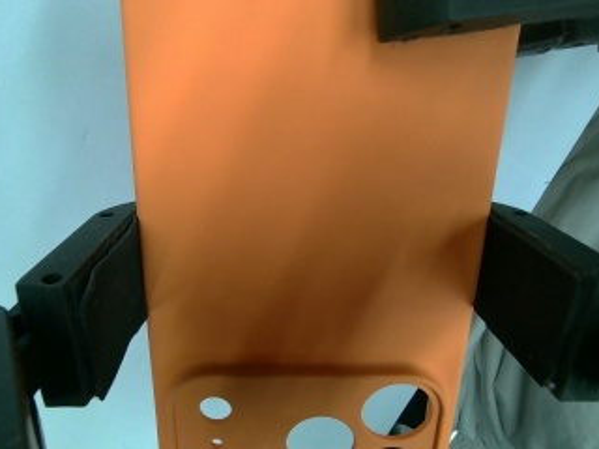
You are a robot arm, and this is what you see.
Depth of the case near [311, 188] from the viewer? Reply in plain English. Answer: From the lens, the case near [311, 188] is about 7.7 cm away.
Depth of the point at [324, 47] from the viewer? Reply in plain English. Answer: From the lens, the point at [324, 47] is about 7.0 cm away.
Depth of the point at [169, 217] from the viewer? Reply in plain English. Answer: From the lens, the point at [169, 217] is about 7.8 cm away.
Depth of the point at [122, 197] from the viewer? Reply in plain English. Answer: From the lens, the point at [122, 197] is about 15.3 cm away.
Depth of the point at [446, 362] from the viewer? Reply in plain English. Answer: From the lens, the point at [446, 362] is about 9.0 cm away.
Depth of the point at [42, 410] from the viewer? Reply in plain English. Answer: From the lens, the point at [42, 410] is about 17.2 cm away.
